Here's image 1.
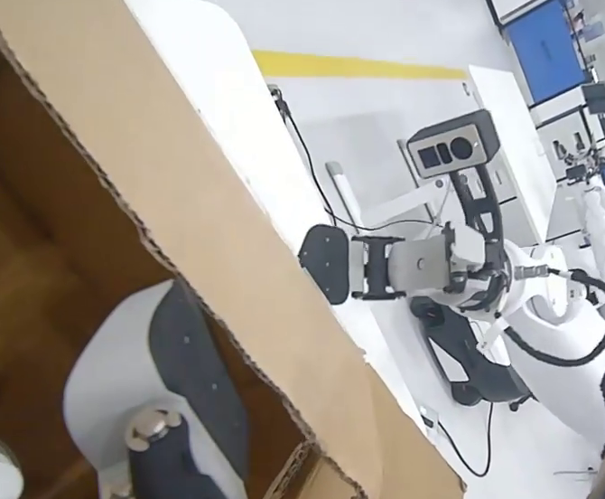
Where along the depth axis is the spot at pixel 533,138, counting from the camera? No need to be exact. The depth is 1.8 metres.
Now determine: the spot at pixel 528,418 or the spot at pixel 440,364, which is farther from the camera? The more distant is the spot at pixel 528,418.
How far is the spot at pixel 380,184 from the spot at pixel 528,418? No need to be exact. Best guess: 1.8 metres.
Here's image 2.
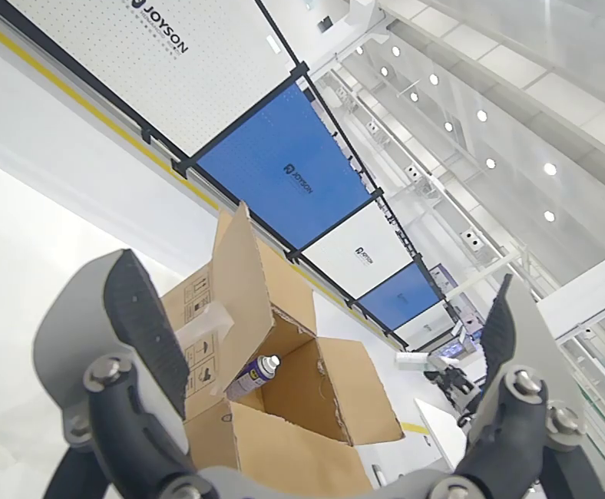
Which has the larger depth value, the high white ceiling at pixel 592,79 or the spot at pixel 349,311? The high white ceiling at pixel 592,79, it's more distant.
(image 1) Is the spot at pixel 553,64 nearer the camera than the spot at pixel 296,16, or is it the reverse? Should be the spot at pixel 296,16.
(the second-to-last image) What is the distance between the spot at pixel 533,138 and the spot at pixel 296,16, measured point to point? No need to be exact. Roughly 1.1 metres in a straight line.
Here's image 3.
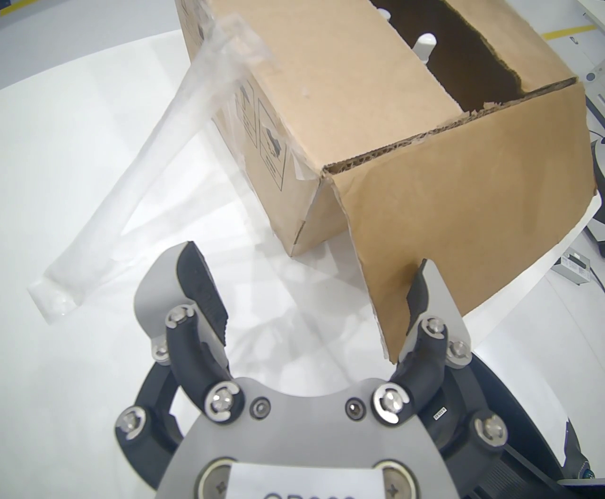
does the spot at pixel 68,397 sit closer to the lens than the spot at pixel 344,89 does no
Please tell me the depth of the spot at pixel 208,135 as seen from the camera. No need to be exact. I'd say 0.3 metres.
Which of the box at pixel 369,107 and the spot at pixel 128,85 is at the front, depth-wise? The box at pixel 369,107 is closest.
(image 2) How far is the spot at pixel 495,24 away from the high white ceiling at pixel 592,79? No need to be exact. Just about 2.6 metres.
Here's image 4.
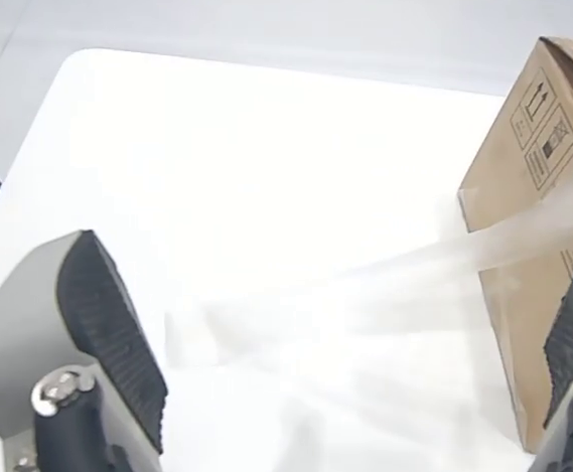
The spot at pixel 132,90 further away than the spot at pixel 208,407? yes
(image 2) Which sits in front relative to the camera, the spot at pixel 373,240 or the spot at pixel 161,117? The spot at pixel 161,117 is closest.
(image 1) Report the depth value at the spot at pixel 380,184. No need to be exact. Looks like 2.0 metres.
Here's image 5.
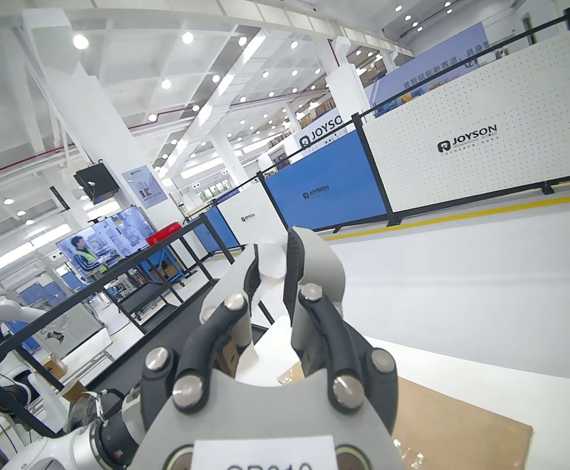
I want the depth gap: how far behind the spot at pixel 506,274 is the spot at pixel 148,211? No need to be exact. The spot at pixel 148,211 is farther by 2.4 metres.
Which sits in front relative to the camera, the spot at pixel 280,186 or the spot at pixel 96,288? The closer one is the spot at pixel 96,288.
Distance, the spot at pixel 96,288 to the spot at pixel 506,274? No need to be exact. About 1.9 metres.
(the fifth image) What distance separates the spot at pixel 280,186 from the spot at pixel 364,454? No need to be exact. ~2.9 metres
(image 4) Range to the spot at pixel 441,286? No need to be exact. I'd say 0.4 metres.
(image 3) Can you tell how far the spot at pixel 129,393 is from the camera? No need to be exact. The depth is 0.2 metres.
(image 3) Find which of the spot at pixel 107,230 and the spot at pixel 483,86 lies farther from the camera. The spot at pixel 107,230, by depth.
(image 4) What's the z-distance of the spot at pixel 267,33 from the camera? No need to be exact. Close to 1.6 metres.
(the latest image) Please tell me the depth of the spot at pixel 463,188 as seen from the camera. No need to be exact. The camera is 1.8 metres from the spot at pixel 463,188.
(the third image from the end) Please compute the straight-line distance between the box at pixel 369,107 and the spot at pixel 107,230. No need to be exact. Straight line: 0.3 metres.
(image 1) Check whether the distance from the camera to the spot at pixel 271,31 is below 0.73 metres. no
